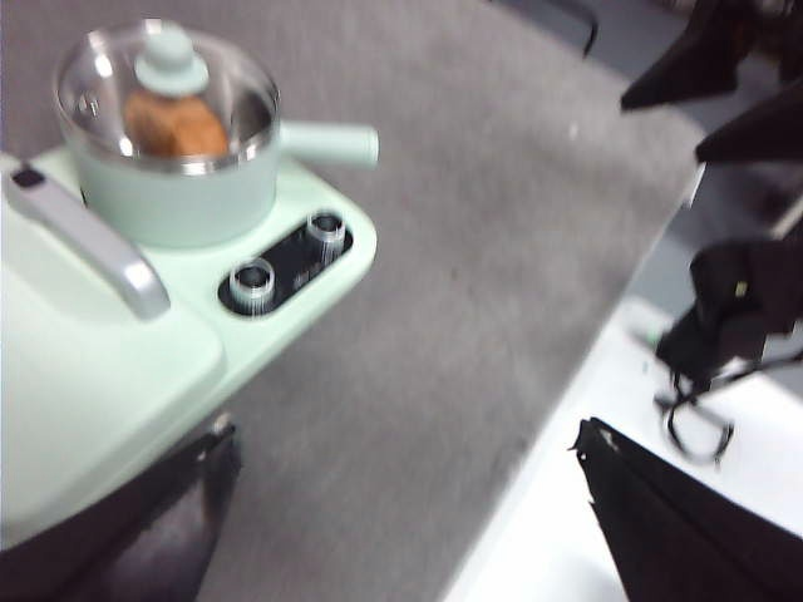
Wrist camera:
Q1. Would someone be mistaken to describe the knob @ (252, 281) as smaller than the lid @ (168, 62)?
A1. No.

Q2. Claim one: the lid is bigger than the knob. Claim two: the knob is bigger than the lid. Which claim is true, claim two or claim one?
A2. Claim one.

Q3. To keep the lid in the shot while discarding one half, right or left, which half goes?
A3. Right.

